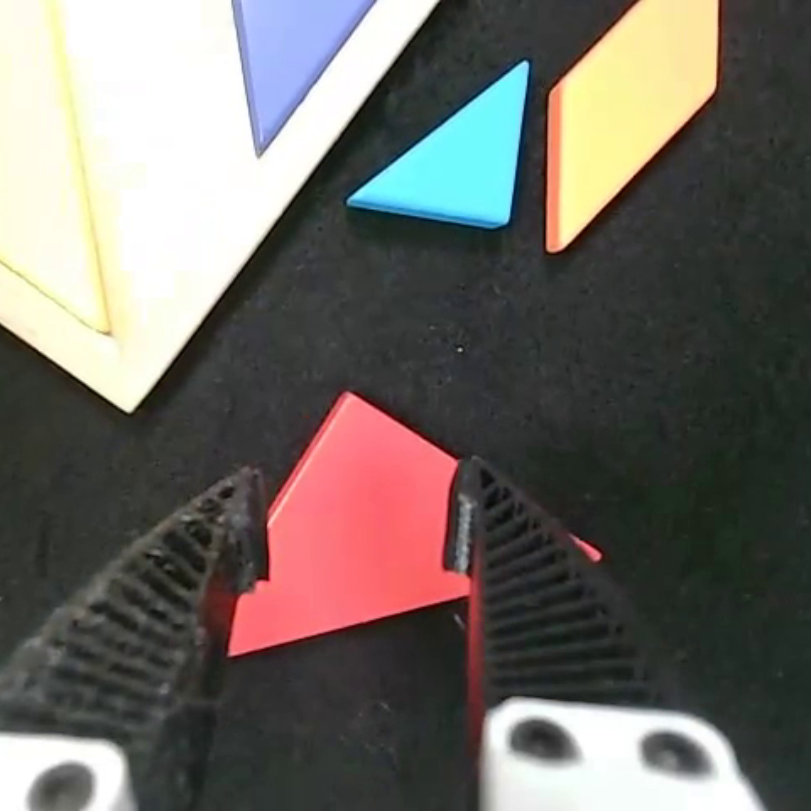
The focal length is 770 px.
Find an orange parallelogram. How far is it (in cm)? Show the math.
Pixel: (631, 115)
Edges: (573, 68), (659, 151)
Apparent size = sqrt((659 - 573)^2 + (151 - 68)^2) = 120 px
Actual size: about 2.6 cm
Depth = focal length * actual size / apparent size = 770 * 2.6 / 120 = 16.7 cm
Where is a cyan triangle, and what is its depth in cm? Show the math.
Pixel: (460, 159)
Edges: (434, 129), (507, 221)
Apparent size = sqrt((507 - 434)^2 + (221 - 129)^2) = 117 px
Actual size: about 2.5 cm
Depth = focal length * actual size / apparent size = 770 * 2.5 / 117 = 16.5 cm
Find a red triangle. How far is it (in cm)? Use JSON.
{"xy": [364, 558], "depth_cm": 16.6}
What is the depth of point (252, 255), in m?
0.164
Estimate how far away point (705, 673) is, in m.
0.184
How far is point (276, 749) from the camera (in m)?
0.173
